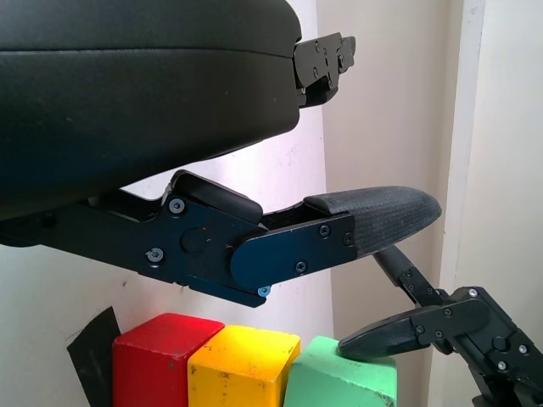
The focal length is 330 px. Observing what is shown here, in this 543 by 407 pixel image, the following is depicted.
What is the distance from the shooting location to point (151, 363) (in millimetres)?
151

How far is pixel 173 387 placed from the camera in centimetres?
15.0
